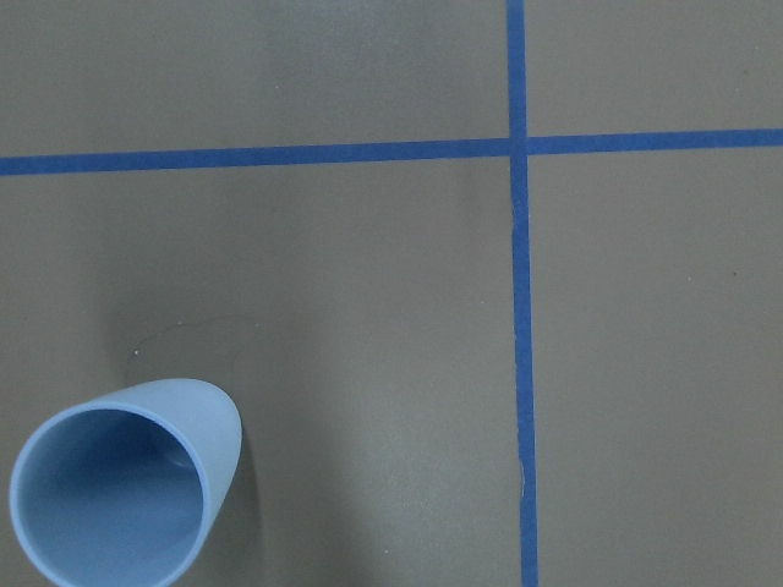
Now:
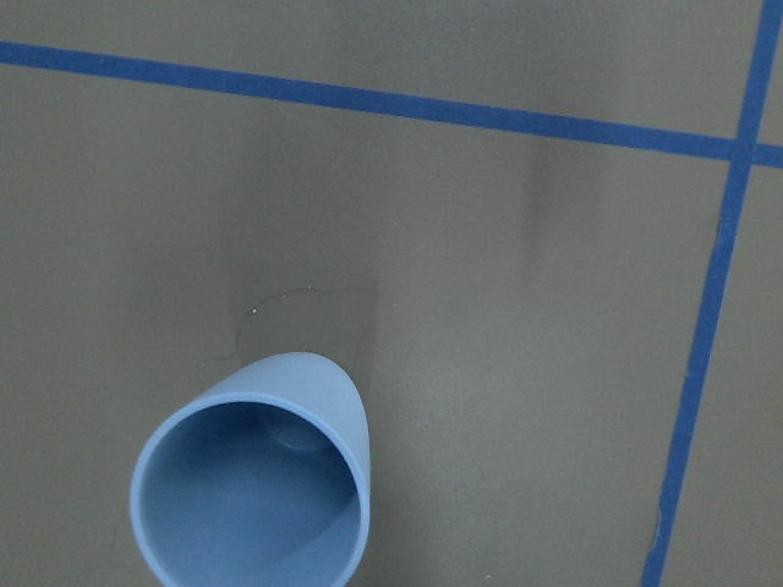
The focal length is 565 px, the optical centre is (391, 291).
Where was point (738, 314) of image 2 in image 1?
[547, 281]
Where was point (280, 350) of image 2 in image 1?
[163, 382]
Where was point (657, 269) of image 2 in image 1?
[471, 255]
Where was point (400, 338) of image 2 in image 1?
[267, 352]
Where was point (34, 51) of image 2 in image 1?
out of view
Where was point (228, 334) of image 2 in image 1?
[113, 377]
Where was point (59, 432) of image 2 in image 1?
out of view
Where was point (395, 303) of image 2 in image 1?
[256, 323]
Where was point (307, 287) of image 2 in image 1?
[177, 323]
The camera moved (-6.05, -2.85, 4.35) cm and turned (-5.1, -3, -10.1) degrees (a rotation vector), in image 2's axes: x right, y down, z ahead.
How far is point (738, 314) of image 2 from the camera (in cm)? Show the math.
Same point in image 1: (547, 281)
Lens distortion: small
Corrected for the turn = (547, 281) rotated by (5.1, 3, 10.1) degrees = (584, 261)
Shift in x = 584 - 738 = -154 px
Pixels from centre = 584 - 391 = 193 px
Depth = (focal length * move right - pixels from centre * move ahead) / shift = (565 * (-6.05) - 193 * 4.35) / (-154) = (-3418.25 - 839.55) / (-154) = -4257.8 / (-154) = 27.6 cm
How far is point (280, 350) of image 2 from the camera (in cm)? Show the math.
Same point in image 1: (163, 382)
Lens distortion: small
Corrected for the turn = (163, 382) rotated by (5.1, 3, 10.1) degrees = (190, 292)
Shift in x = 190 - 280 = -90 px
Pixels from centre = 190 - 391 = -201 px
Depth = (focal length * move right - pixels from centre * move ahead) / shift = (565 * (-6.05) - (-201) * 4.35) / (-90) = (-3418.25 - (-874.35)) / (-90) = -2543.9 / (-90) = 28.3 cm
